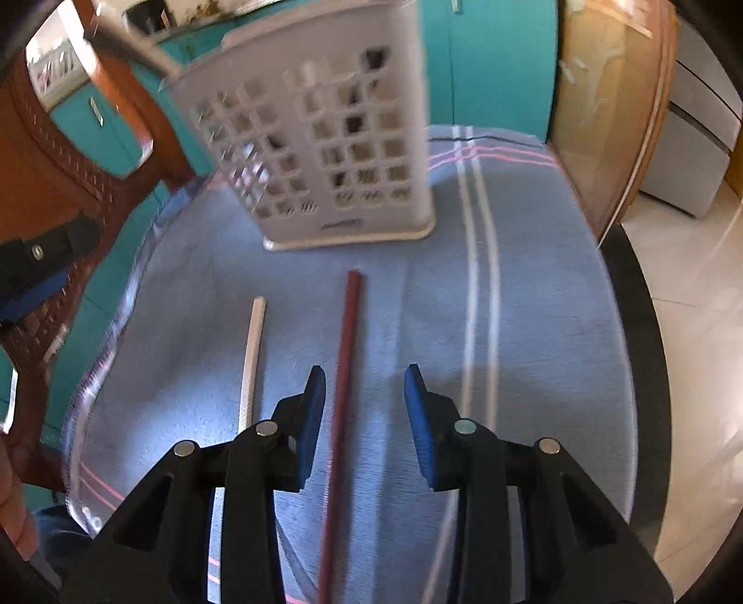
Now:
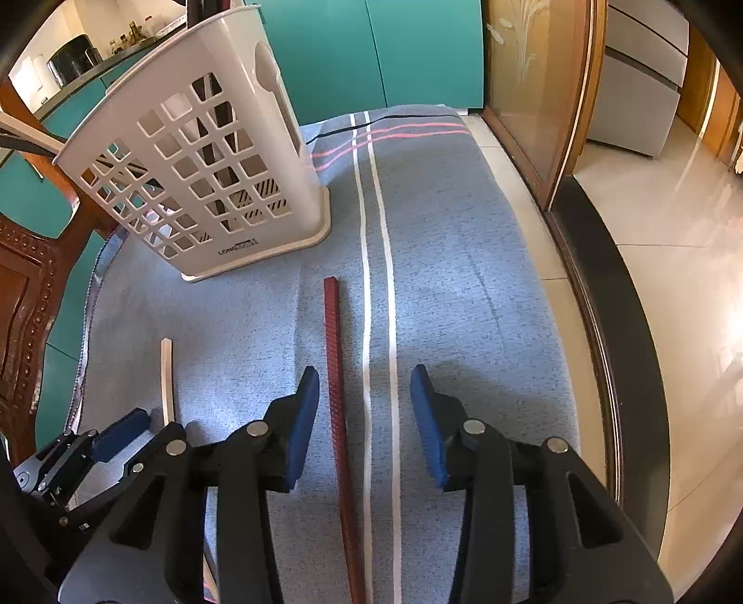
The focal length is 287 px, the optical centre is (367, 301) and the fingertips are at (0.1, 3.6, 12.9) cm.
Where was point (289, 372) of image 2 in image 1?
[388, 356]
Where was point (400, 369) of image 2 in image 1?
[499, 366]
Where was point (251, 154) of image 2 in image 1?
[396, 136]
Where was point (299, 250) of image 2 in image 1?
[402, 241]
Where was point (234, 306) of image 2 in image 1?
[327, 282]
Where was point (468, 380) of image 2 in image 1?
[555, 385]
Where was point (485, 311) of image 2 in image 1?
[573, 327]
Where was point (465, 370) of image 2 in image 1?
[553, 375]
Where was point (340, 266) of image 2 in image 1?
[445, 263]
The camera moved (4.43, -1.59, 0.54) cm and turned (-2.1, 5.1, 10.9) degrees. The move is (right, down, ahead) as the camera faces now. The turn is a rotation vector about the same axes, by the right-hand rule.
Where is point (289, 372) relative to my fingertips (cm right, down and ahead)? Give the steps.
Match in image 1: (388, 356)
Lens distortion: small
Without the rotation = (388, 356) rotated by (2.1, -5.1, -10.9) degrees = (371, 343)
Shift in x = 371 - 289 = 82 px
Pixels from centre = 371 - 367 = 4 px
Depth = (focal length * move right - pixels from centre * move ahead) / shift = (287 * 4.43 - 4 * 0.54) / 82 = (1271.41 - 2.16) / 82 = 1269.25 / 82 = 15.5 cm
Right of the camera ≈ -4.4 cm
Down from the camera ≈ 4.1 cm
From the fingertips = (right, down, depth) - fingertips = (-4.4, 4.1, 15.5) - (0.1, 3.6, 12.9) = (-4.5, 0.5, 2.6) cm
Would closing now pinch that exact spot? no
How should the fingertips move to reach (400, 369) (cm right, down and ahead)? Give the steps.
Match in image 1: (499, 366)
Lens distortion: too large to triangulate
Depth ≈ 13.3 cm
Right of the camera = (x - centre x) * depth / focal length = (400 - 367) * 13.3 / 287 = 1.5 cm
Down from the camera = (y - centre y) * depth / focal length = (369 - 301) * 13.3 / 287 = 3.2 cm
From the fingertips = (right, down, depth) - fingertips = (1.5, 3.2, 13.3) - (0.1, 3.6, 12.9) = (1.4, -0.4, 0.4) cm
Would closing now pinch that exact spot? yes
